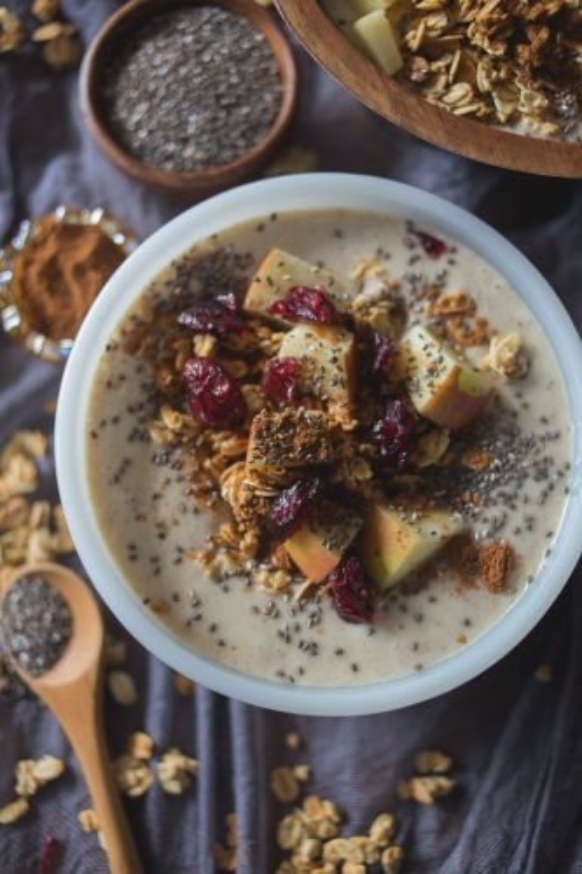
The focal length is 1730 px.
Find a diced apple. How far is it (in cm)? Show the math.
Position in the image: (441, 380)
Edge pixels: (402, 338), (474, 416)
Apparent size = √((474 − 402)² + (416 − 338)²) = 106 px
Real size ≈ 2.6 cm
Distance from the camera = focal length × real size ÷ apparent size = 1730 × 2.6 ÷ 106 = 42.4 cm
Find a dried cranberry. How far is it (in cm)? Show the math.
Position in the image: (212, 394)
Edge pixels: (189, 359), (233, 423)
Apparent size = √((233 − 189)² + (423 − 359)²) = 78 px
Real size ≈ 1.9 cm
Distance from the camera = focal length × real size ÷ apparent size = 1730 × 1.9 ÷ 78 = 42.1 cm
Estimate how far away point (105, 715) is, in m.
0.465
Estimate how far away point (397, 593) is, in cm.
42.6
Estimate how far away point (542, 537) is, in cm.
42.9
